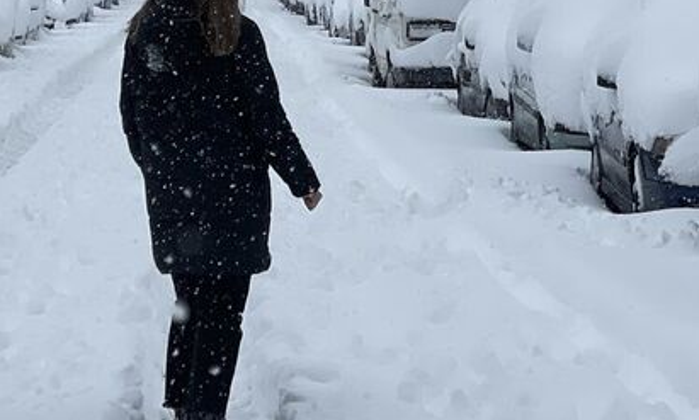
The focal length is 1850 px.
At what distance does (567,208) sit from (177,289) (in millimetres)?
6693

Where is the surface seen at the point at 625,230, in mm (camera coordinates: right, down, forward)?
(1691, 125, 11348)

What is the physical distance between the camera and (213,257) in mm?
6022

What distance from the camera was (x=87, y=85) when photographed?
985 inches

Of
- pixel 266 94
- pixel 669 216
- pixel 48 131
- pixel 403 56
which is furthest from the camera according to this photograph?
pixel 403 56

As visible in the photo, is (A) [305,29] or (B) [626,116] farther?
(A) [305,29]

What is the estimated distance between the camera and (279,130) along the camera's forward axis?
19.9ft

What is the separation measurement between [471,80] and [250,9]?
133 ft

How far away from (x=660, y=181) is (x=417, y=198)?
74.6 inches

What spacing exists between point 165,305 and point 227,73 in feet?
10.2

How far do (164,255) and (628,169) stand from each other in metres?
6.46

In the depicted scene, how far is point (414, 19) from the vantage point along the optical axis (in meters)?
23.2

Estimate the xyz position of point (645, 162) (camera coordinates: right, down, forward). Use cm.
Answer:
(186, -30, 1163)

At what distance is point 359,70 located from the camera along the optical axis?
93.6ft

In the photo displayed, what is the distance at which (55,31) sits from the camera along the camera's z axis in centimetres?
4368

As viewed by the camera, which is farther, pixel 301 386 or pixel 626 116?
pixel 626 116

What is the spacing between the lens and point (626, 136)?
39.3ft

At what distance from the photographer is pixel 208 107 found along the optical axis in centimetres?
608

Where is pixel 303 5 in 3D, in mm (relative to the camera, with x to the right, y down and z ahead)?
(-1359, -6040, 54649)

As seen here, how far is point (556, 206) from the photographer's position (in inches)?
498

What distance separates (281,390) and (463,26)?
1399cm

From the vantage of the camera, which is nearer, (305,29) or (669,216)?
(669,216)

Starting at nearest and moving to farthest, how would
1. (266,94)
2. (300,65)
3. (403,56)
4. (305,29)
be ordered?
1. (266,94)
2. (403,56)
3. (300,65)
4. (305,29)
